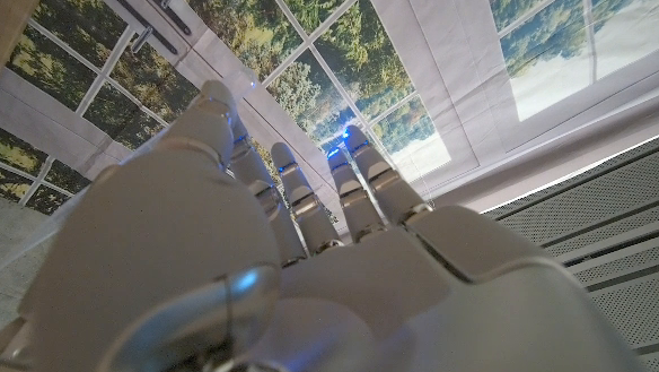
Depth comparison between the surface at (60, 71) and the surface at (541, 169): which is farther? The surface at (541, 169)
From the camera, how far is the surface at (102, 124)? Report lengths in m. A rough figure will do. 0.52 m
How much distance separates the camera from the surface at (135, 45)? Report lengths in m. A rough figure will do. 0.43 m
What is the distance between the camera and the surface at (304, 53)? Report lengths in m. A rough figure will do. 0.45 m
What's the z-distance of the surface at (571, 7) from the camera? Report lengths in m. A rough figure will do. 0.42 m
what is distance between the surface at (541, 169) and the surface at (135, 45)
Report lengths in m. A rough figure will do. 0.88 m
